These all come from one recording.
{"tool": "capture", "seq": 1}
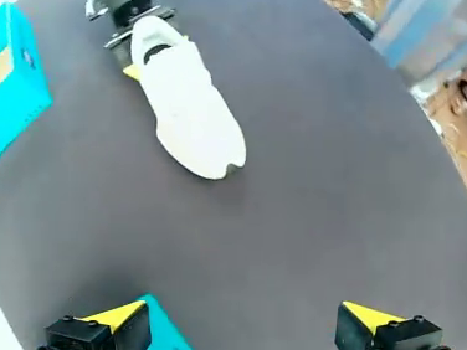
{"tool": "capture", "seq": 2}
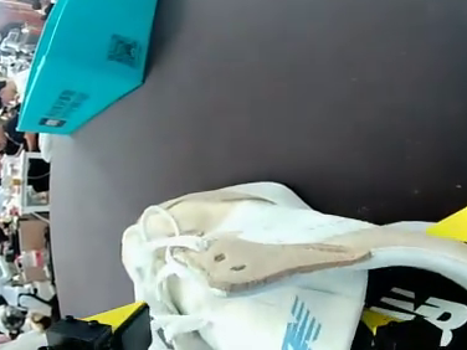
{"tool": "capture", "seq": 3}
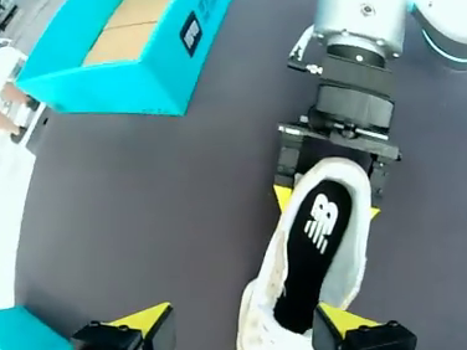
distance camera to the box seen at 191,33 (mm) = 337
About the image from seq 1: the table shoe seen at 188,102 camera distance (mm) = 346
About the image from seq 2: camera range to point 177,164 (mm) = 260
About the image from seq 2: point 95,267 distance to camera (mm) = 400
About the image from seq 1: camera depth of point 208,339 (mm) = 341
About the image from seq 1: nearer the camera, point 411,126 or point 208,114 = point 208,114
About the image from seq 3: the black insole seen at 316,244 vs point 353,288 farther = black insole seen at 316,244
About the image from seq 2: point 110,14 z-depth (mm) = 273
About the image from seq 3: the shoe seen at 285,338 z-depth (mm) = 207
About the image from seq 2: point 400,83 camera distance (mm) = 136
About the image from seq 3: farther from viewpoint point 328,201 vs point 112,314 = point 112,314
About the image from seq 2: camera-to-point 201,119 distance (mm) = 244
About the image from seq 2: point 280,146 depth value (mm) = 189
